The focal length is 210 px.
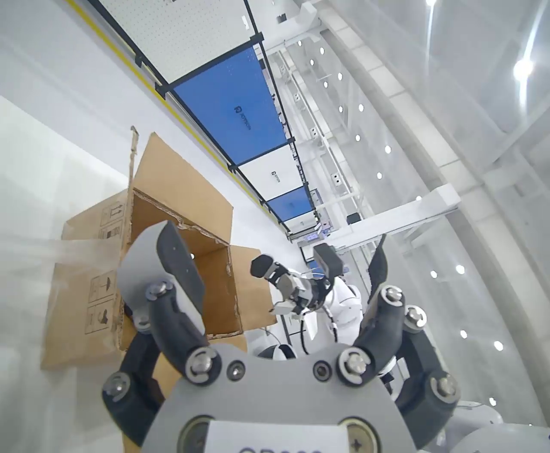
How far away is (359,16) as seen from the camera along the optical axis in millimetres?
4779

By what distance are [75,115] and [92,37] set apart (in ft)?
2.83

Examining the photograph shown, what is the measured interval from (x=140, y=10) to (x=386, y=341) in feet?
8.25

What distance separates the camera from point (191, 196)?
450mm

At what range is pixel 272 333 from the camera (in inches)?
99.91

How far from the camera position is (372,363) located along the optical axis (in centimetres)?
6.1

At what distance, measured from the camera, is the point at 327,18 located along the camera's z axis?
5461 millimetres

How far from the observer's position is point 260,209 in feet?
13.71

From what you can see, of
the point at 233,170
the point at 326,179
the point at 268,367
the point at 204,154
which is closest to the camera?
the point at 268,367

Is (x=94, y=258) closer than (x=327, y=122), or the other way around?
(x=94, y=258)

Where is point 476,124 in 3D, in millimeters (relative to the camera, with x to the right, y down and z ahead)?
(3528, -1822, 3373)

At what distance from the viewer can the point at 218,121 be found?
2511 millimetres

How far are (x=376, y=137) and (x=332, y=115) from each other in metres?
2.09

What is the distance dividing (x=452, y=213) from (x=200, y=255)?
5.43 metres

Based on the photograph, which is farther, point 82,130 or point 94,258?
point 82,130

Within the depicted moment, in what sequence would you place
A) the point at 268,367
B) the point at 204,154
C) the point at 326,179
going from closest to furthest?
the point at 268,367
the point at 204,154
the point at 326,179

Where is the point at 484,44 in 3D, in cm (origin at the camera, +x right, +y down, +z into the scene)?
(310.4, -275.1, 260.5)

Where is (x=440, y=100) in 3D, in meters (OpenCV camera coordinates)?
(3.221, -2.522, 3.856)

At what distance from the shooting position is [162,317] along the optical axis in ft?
0.23

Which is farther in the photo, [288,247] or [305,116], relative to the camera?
[305,116]

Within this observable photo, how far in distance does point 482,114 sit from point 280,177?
362.7 centimetres

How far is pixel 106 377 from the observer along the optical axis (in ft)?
1.03

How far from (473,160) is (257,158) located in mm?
4130
